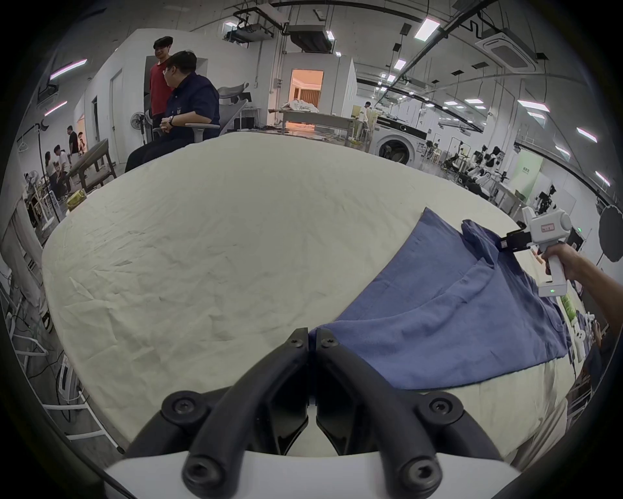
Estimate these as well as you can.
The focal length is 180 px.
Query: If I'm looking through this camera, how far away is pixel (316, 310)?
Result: Approximately 17.7 centimetres
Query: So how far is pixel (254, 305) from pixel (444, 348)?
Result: Approximately 20.4 centimetres
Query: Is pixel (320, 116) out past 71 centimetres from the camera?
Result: Yes
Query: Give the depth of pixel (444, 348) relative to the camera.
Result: Approximately 14.3 centimetres
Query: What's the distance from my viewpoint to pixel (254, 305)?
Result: Approximately 16.9 centimetres
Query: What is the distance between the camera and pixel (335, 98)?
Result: Approximately 488.8 centimetres
